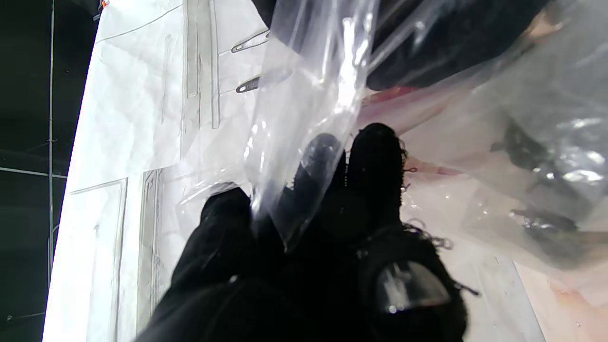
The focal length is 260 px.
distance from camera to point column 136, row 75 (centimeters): 68.7
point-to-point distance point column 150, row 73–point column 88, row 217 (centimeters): 38.7
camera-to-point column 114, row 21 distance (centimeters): 77.7
